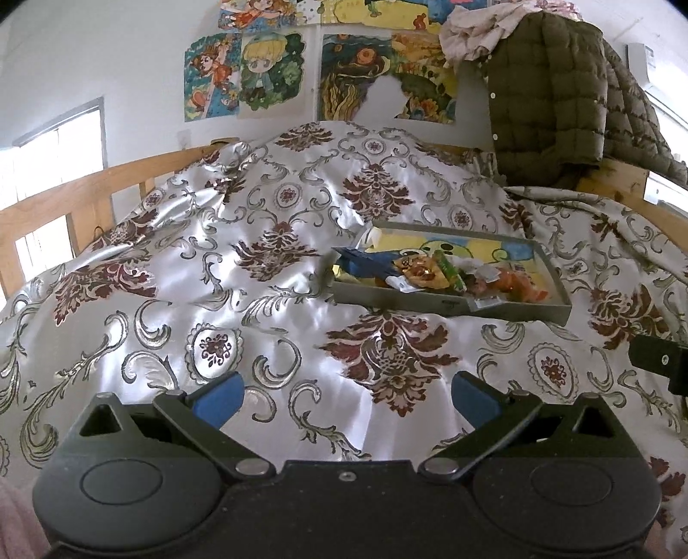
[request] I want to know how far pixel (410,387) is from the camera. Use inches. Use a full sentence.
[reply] The distance from the camera to pixel (410,387) is 12.1 inches.
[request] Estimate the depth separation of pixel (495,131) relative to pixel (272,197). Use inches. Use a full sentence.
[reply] The range offset of pixel (495,131) beyond pixel (272,197) is 6.9 inches.
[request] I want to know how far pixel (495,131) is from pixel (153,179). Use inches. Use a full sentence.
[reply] Between pixel (495,131) and pixel (153,179), the distance is 39.0 inches.
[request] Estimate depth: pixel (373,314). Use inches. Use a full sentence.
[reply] In this image, the depth of pixel (373,314) is roughly 17.0 inches.
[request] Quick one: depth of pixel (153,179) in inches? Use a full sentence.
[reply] In camera coordinates, pixel (153,179) has a depth of 26.0 inches.
